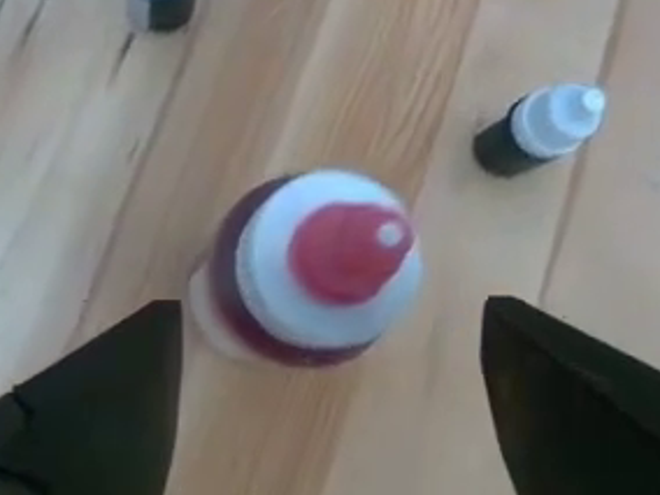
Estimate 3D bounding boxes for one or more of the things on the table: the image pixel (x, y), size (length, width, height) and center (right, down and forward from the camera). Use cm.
- small white-capped bottle: [547, 124], [1.6, 1.4, 4.9], [5.4, -3.1, 20.8] cm

